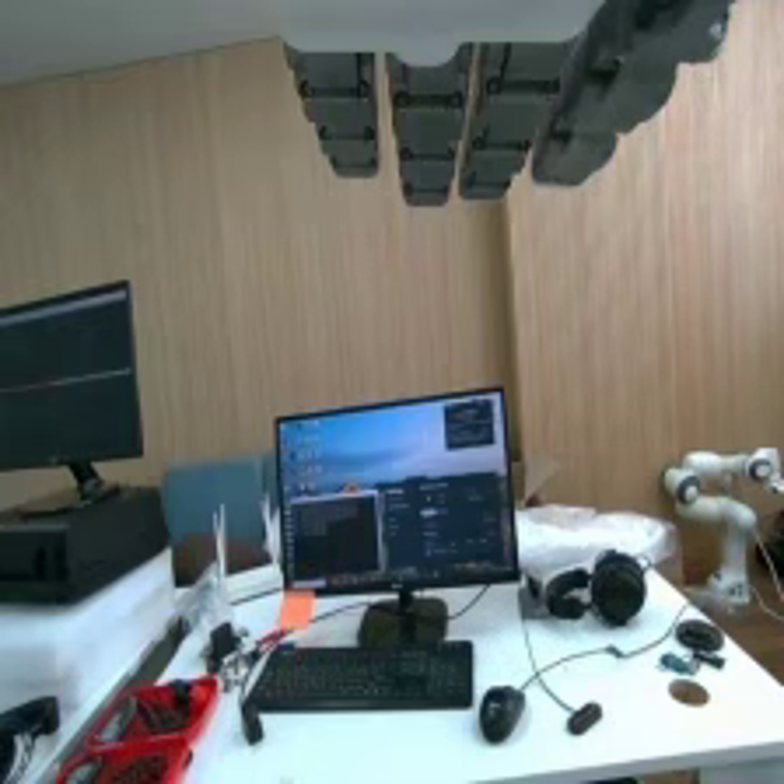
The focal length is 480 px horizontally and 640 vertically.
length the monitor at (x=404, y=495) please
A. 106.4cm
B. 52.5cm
B
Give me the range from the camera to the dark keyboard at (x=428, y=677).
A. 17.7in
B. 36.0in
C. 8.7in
B
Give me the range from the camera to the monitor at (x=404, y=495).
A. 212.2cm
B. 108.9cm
B
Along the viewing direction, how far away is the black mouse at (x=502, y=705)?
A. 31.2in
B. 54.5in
A
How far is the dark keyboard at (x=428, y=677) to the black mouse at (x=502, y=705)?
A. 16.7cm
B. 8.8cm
A
